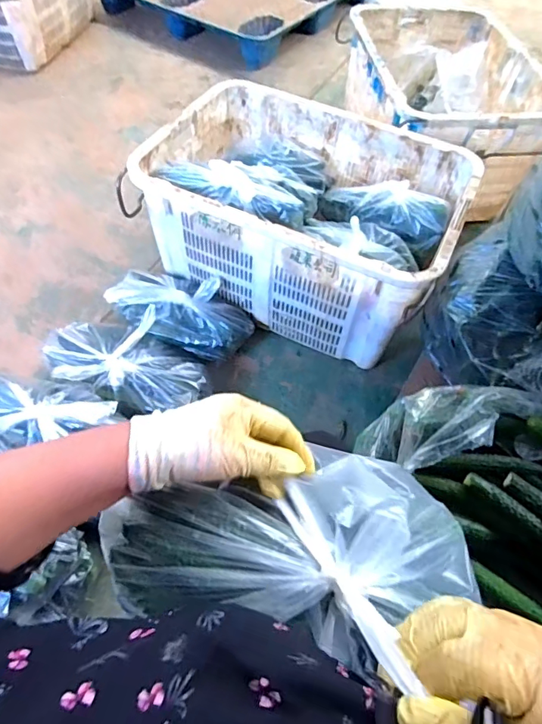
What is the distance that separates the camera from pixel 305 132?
117.8 cm

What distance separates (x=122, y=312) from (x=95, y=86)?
4.287 feet

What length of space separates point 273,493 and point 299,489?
0.02 meters

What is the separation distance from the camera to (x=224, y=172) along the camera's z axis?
3.077 ft

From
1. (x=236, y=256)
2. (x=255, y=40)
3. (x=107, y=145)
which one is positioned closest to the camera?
(x=236, y=256)

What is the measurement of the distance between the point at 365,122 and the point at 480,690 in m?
1.16

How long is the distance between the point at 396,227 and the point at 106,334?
705 millimetres

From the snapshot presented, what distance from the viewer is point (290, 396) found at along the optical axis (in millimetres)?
1067

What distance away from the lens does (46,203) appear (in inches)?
55.13

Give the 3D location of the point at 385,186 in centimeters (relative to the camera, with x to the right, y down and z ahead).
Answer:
(27.3, -42.1, 110.0)

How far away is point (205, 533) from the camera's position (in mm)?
347

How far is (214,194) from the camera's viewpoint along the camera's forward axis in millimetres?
940

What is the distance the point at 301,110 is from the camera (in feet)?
3.74

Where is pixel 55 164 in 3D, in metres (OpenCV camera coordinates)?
(-0.703, -0.641, 1.494)

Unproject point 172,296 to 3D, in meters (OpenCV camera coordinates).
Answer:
(-0.228, -0.151, 1.061)

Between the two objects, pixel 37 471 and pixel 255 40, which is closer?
pixel 37 471

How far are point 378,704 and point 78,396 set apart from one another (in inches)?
30.30

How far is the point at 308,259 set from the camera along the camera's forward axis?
2.946 feet

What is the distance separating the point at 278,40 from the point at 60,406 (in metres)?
1.85

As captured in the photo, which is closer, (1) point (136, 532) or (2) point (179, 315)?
(1) point (136, 532)

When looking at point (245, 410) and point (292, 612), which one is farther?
point (245, 410)

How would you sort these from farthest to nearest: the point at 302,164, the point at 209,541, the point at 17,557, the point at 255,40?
the point at 255,40, the point at 302,164, the point at 209,541, the point at 17,557

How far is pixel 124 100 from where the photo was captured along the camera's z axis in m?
1.80
